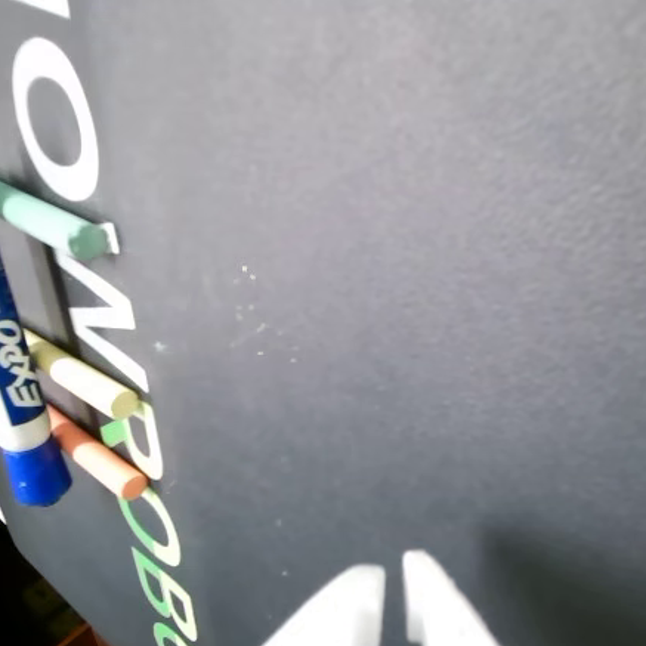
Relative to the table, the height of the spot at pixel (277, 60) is 0.0 inches.
